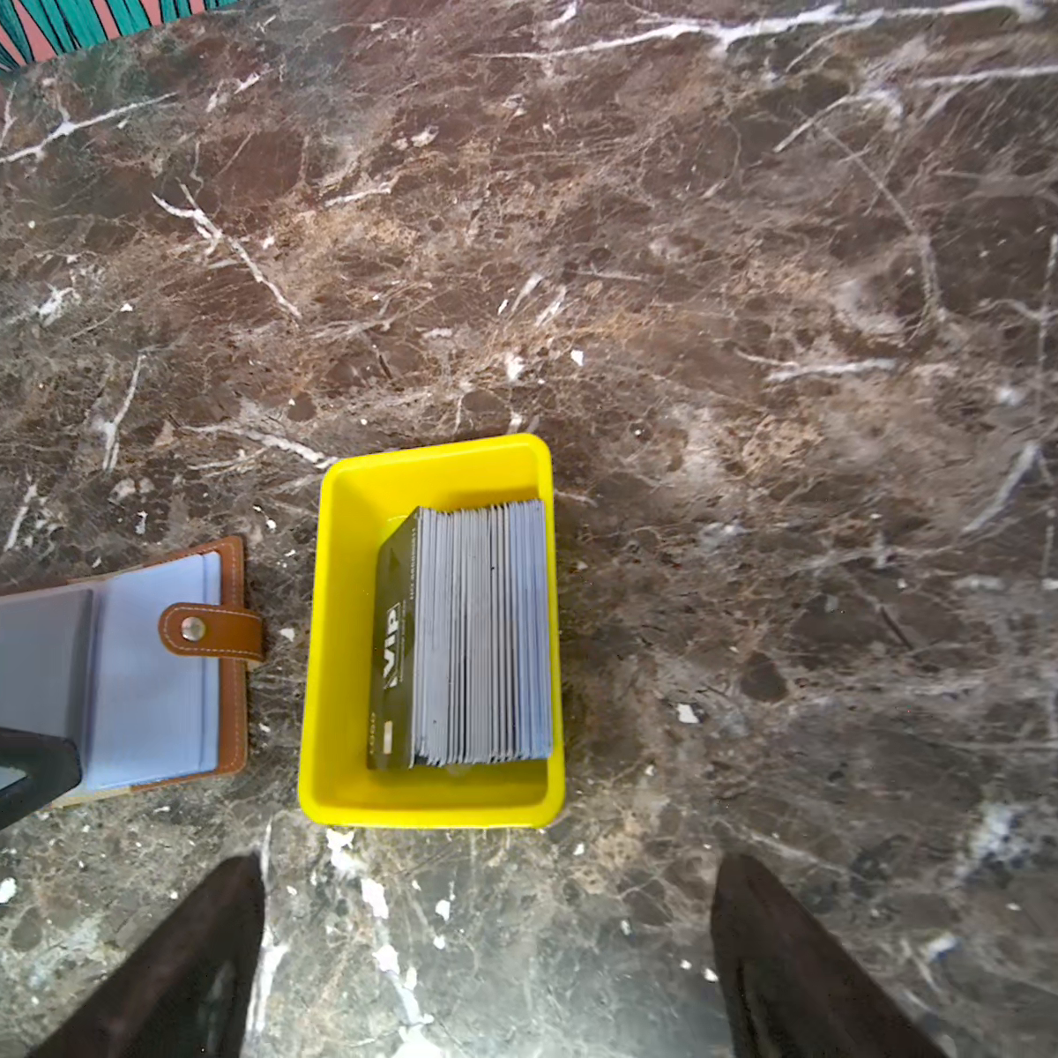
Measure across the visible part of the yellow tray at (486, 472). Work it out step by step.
Actual size ~ 13.1 cm
Edges: (428, 448), (432, 827)
Size in the image = sqrt((432 - 428)**2 + (827 - 448)**2) = 379 px
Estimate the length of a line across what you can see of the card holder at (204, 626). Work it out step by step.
Actual size ~ 10.7 cm
Edges: (79, 579), (130, 790)
Size in the image = sqrt((130 - 79)**2 + (790 - 579)**2) = 217 px
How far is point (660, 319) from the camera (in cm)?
27.8
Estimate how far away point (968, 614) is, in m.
0.212
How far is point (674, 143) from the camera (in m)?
0.306
